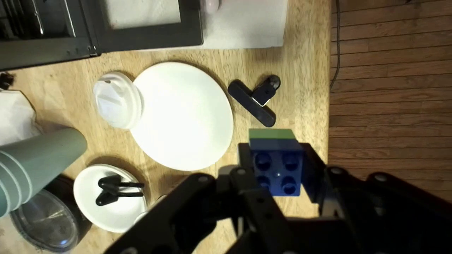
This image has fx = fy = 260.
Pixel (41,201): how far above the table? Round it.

4 centimeters

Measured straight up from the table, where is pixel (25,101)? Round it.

0 centimeters

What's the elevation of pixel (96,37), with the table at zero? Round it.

3 centimeters

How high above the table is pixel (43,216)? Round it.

4 centimeters

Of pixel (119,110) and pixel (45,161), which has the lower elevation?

pixel (119,110)

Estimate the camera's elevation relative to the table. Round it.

36 centimeters

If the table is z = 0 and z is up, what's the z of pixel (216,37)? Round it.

0 centimeters

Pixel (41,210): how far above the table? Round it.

4 centimeters

